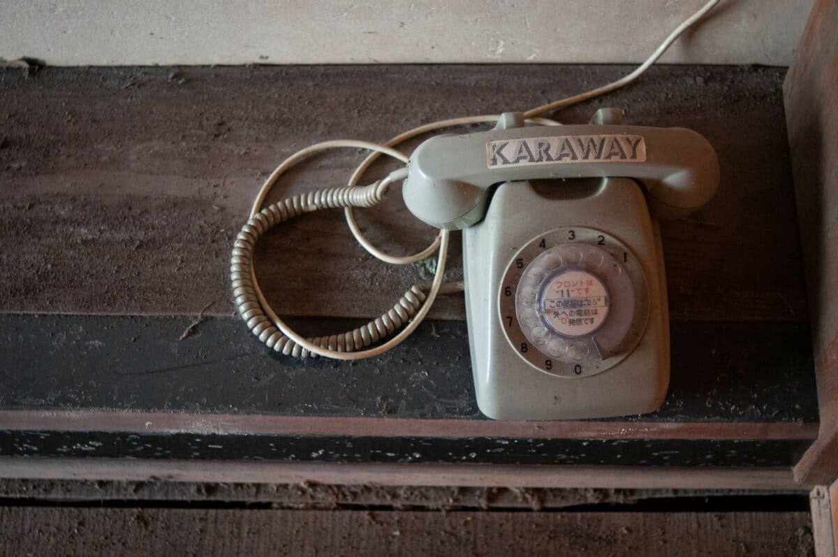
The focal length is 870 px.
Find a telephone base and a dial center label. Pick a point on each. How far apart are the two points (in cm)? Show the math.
Telephone base: pixel (499, 326), depth ≈ 64.0 cm
Dial center label: pixel (575, 302), depth ≈ 62.8 cm
Difference across the image ≈ 5.6 cm
Depth difference = 64.0 − 62.8 = 1.2 cm
Straight-line distance = √(difference across the image² + depth difference²) = √(5.6² + 1.2²) = 5.7 cm
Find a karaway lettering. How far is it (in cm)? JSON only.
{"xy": [566, 150], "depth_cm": 62.8}
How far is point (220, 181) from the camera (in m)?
0.78
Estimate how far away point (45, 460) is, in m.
0.81
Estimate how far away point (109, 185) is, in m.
0.78
